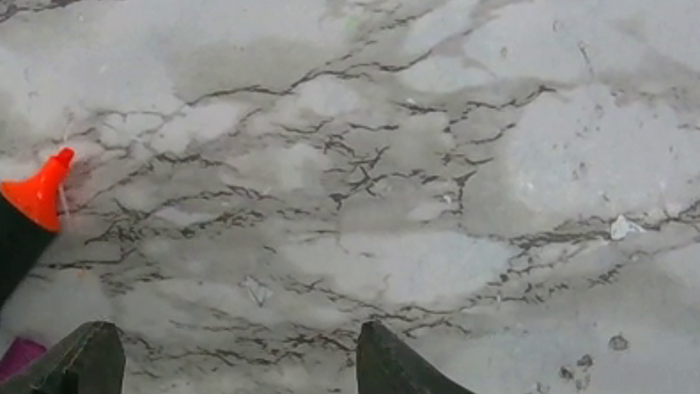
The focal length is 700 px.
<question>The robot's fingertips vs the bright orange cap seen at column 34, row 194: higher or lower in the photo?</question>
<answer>lower</answer>
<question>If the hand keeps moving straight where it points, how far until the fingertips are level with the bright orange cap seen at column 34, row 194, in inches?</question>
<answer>3.7</answer>
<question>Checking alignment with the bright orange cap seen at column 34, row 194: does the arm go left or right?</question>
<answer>left</answer>
